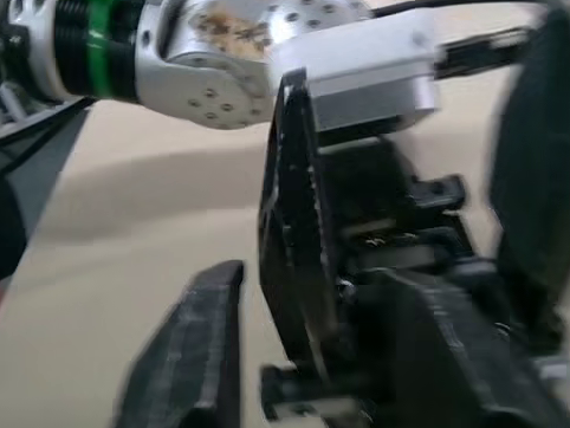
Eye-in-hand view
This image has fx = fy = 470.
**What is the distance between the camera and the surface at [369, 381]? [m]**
0.092 metres

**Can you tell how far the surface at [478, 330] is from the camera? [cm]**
7.0 centimetres

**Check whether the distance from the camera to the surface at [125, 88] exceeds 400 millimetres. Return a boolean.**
False

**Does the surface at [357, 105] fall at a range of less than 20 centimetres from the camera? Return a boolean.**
True

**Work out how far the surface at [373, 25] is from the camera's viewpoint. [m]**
0.130 metres

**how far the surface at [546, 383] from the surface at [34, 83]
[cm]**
25.7 centimetres

